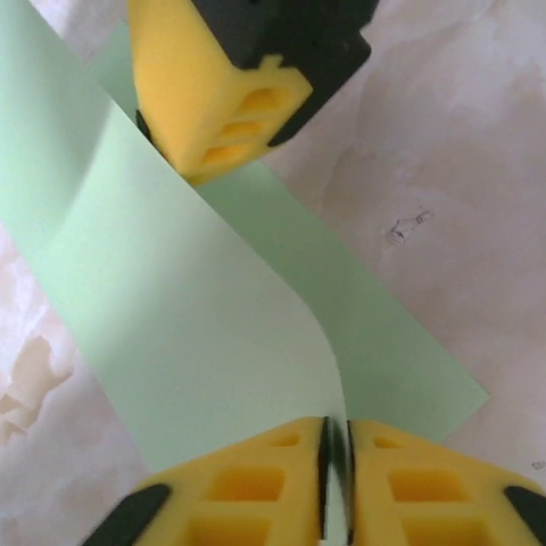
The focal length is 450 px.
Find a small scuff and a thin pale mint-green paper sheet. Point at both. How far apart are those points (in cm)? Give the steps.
Small scuff: pixel (405, 226), depth ≈ 12.8 cm
Thin pale mint-green paper sheet: pixel (403, 381), depth ≈ 12.4 cm
Difference across the image ≈ 4.3 cm
Depth difference = 12.8 - 12.4 = 0.4 cm
Total distance = √(difference across the image² + depth difference²) = √(4.3² + 0.4²) = 4.3 cm
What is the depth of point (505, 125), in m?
0.120
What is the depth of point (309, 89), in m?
0.083
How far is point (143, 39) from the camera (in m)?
0.095
